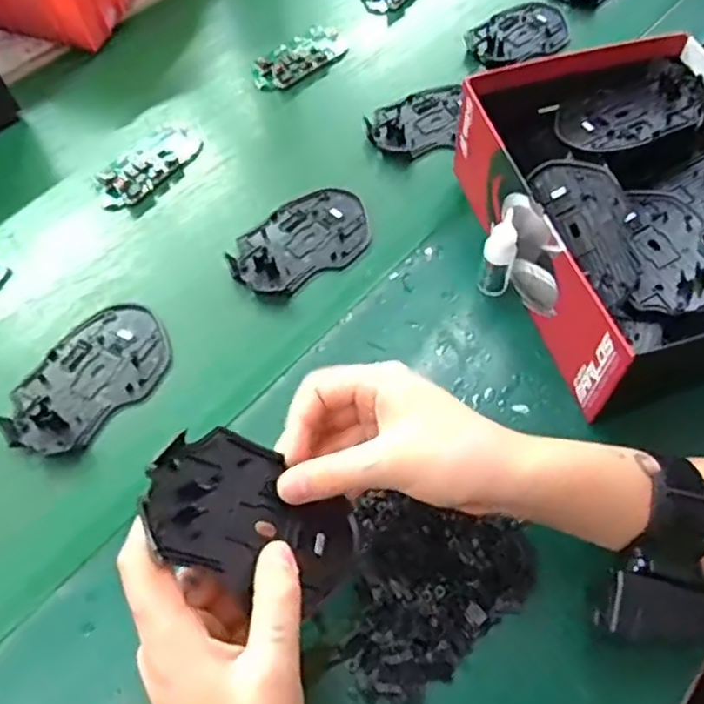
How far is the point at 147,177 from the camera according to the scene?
546mm

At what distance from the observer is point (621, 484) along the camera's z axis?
318 millimetres

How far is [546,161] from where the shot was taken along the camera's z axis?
465 millimetres

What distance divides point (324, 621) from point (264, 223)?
11.57 inches

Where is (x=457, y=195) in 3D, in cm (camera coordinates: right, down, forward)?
(8.6, -12.6, 52.4)

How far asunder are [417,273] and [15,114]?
1.215ft

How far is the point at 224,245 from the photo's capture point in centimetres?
50.9

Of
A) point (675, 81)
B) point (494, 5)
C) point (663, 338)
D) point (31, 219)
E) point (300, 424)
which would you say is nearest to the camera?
point (300, 424)

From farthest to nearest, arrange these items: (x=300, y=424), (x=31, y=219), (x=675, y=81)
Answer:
(x=31, y=219) > (x=675, y=81) > (x=300, y=424)

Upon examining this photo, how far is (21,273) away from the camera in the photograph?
0.511 meters

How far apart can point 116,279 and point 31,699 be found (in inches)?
10.64

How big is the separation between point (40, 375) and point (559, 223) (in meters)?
0.364

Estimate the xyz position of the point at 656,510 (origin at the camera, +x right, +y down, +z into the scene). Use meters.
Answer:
(0.152, 0.078, 0.316)

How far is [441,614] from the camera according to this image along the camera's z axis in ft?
1.172

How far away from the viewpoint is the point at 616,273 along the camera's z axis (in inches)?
16.65

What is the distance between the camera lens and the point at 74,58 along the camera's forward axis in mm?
648

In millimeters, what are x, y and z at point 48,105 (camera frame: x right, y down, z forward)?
(-269, -223, 627)

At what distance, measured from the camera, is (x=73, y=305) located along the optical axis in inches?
19.42

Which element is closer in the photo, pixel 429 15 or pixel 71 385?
pixel 71 385

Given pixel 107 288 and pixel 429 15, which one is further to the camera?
pixel 429 15

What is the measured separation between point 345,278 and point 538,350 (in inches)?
5.90

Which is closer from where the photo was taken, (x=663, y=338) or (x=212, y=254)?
(x=663, y=338)

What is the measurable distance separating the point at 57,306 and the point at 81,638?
232 millimetres
